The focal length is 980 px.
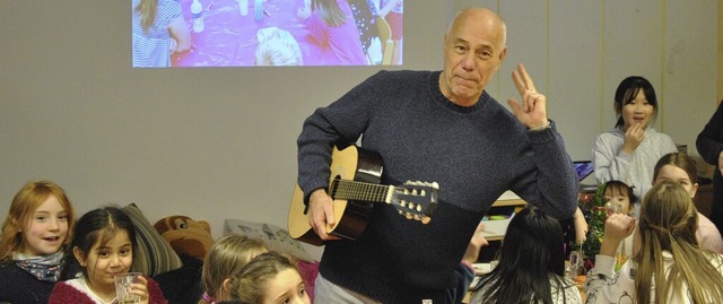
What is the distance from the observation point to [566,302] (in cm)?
321

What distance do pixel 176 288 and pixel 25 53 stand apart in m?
1.61

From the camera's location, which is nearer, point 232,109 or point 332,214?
point 332,214

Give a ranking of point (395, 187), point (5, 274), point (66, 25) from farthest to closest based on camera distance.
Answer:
point (66, 25) > point (5, 274) > point (395, 187)

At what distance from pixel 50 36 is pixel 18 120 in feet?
1.55

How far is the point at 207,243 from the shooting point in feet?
16.5

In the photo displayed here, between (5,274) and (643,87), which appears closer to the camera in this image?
(5,274)

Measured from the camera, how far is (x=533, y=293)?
3.16 m

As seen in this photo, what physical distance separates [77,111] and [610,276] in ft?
10.2

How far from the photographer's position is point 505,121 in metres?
2.70

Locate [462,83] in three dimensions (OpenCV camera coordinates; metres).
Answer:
(0.27, -0.19, 2.64)

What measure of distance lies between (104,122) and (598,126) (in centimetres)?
339

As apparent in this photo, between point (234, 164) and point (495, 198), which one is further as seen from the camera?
point (234, 164)

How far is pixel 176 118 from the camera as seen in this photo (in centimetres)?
542

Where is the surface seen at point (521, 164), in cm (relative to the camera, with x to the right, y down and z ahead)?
(43, 3, 265)

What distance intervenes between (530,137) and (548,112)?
14.0ft

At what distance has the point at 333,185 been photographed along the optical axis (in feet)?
9.34

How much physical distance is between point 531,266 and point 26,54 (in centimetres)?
315

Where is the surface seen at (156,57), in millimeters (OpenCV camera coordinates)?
(-1121, -519, 5348)

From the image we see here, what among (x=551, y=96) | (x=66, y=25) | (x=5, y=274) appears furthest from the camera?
(x=551, y=96)

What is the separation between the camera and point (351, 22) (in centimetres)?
564

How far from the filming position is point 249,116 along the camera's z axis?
5.58 meters

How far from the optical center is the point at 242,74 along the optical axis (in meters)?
5.52
